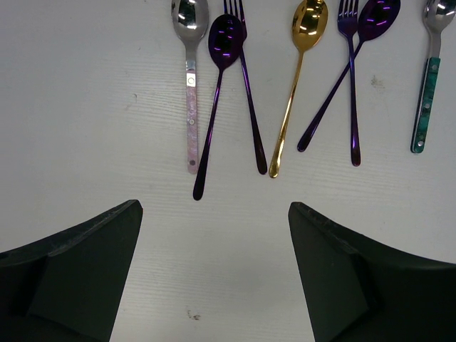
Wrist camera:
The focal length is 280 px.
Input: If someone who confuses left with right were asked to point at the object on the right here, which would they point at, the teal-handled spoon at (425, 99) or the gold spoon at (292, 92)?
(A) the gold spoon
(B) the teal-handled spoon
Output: A
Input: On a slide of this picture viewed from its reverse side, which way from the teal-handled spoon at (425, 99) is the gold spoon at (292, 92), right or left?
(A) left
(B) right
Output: B
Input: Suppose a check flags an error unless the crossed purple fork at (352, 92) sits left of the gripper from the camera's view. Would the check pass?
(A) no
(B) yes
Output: A
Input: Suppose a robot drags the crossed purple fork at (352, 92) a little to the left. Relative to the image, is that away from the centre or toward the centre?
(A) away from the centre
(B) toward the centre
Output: B
